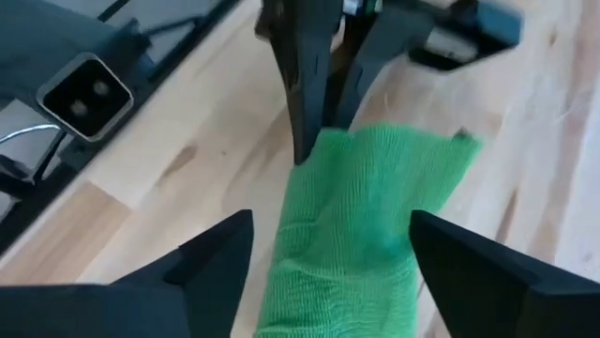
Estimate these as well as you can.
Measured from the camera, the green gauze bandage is 11.6 centimetres away.
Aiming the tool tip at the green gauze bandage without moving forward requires 1.9 centimetres right and 1.4 centimetres up.
